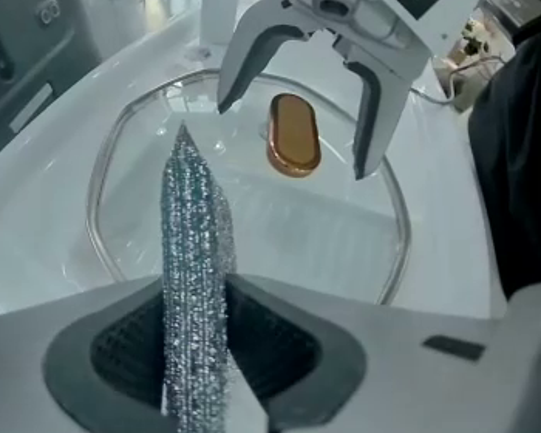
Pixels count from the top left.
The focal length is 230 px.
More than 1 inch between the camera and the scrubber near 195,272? Yes.
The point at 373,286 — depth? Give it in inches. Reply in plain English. Looks like 8.5 inches.
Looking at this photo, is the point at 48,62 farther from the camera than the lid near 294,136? Yes.
